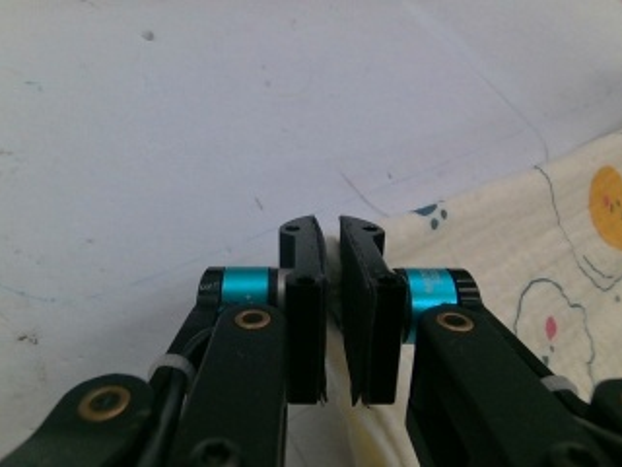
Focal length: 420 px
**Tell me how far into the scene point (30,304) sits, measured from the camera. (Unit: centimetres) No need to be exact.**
11 centimetres

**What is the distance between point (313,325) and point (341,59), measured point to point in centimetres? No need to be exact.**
19 centimetres

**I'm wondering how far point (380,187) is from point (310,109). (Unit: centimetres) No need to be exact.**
5 centimetres

